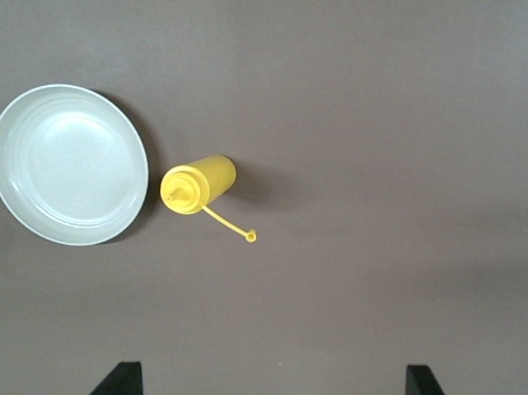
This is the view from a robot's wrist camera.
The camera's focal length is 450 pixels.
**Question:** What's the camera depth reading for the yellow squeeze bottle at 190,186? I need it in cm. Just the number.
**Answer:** 41.6

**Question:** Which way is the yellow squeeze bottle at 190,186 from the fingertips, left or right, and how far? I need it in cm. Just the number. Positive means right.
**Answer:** -9.5

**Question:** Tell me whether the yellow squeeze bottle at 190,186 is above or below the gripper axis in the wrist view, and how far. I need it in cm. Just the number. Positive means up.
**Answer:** +5.3

